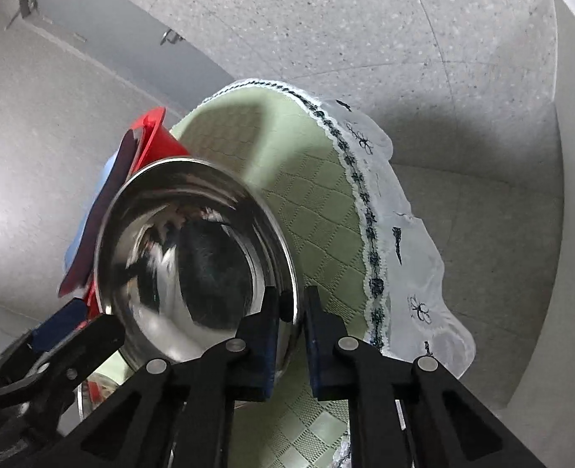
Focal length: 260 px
the steel bowl at 193,254 depth from viewpoint - 6.6 in
the green round table at 315,212 depth (from camera) - 5.7 in
Distance (the green round table at 315,212, the steel bowl at 193,254) - 3.4 in
viewer distance to the surface at 216,48 - 30.4 in
distance from camera to the surface at 361,218 - 4.9 in
the surface at 251,154 depth (from camera) - 8.1 in
the surface at 213,363 observed depth - 2.7 in
the surface at 361,265 distance from viewpoint - 4.6 in
